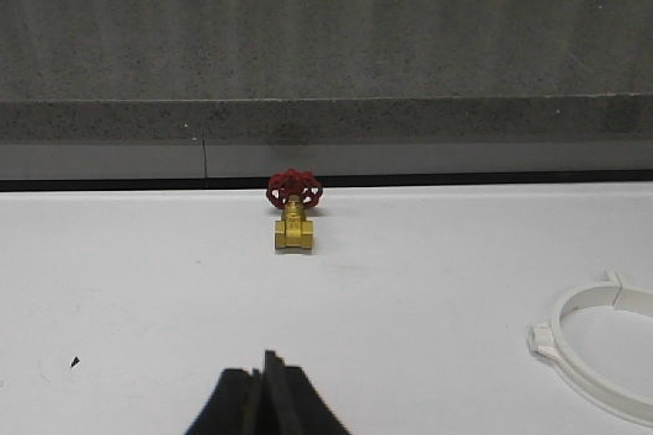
2 cm wide hole, the brass valve at (292, 228) pass or not
(A) No (B) Yes
Answer: (A)
What's the as-the-crow-flies distance from the white clamp at (547, 341) to the brass valve at (292, 228)?
(A) 44.2 cm (B) 22.1 cm (C) 31.3 cm
Answer: (B)
